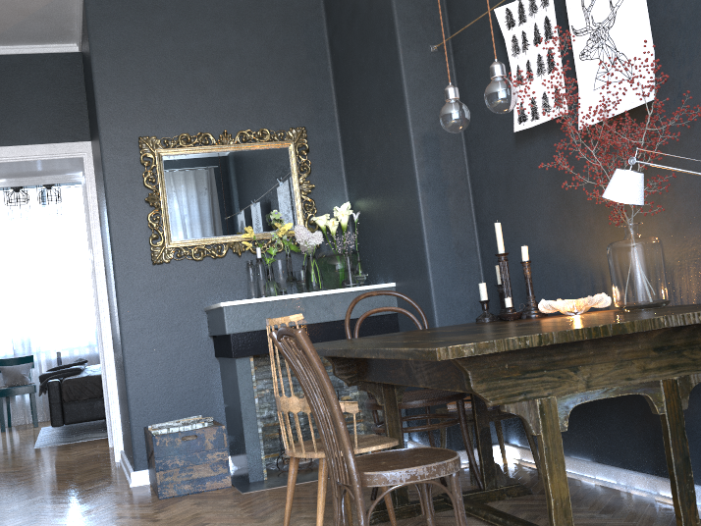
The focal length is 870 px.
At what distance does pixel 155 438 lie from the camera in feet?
14.6

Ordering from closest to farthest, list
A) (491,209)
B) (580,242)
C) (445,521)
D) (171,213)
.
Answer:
(445,521) < (580,242) < (491,209) < (171,213)

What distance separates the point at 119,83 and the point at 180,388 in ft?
6.08

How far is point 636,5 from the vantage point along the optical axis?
305 centimetres

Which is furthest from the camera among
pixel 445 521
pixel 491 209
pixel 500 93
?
pixel 491 209

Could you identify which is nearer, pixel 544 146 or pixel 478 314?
pixel 544 146

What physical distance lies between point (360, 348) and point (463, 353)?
0.57 metres

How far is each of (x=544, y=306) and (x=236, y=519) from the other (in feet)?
5.42

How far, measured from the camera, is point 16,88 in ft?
19.8

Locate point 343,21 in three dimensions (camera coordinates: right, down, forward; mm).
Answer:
(-46, -1473, 5286)

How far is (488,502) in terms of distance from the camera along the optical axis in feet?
11.7

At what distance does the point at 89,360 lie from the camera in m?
10.4

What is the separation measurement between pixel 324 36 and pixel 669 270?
3111 mm

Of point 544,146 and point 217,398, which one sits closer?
point 544,146

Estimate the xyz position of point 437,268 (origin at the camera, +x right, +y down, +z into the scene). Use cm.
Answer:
(44, 3, 447)

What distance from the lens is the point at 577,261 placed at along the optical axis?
12.2 ft

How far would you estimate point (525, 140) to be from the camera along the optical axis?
4.01 m

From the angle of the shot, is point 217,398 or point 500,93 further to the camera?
point 217,398

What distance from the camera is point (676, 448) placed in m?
2.47

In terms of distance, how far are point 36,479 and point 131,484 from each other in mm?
1091

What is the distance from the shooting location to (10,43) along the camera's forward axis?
5996mm

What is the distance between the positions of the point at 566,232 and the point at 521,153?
487 millimetres

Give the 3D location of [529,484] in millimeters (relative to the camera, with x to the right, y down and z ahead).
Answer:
(776, 961, 3833)
